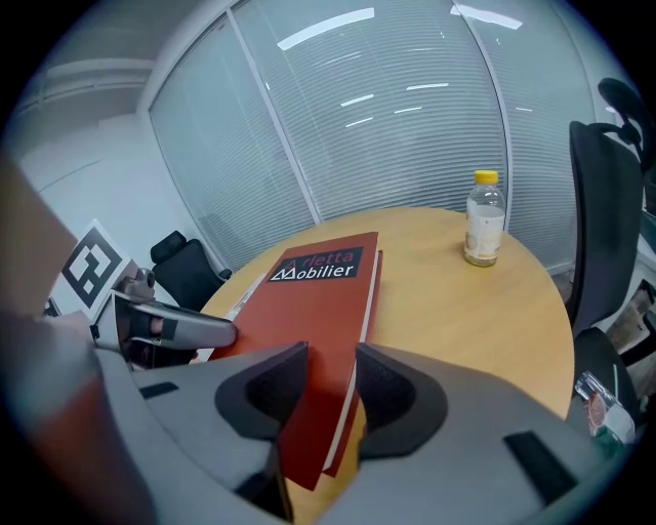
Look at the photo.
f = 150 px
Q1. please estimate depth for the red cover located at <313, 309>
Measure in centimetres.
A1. 13.9 cm, roughly.

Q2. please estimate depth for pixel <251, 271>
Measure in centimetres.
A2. 59.4 cm, roughly.

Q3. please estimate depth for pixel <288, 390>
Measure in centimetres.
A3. 7.7 cm, roughly.

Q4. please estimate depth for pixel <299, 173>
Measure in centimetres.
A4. 73.9 cm, roughly.

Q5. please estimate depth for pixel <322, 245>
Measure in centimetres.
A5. 20.7 cm, roughly.

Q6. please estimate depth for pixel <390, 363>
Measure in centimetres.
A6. 6.9 cm, roughly.

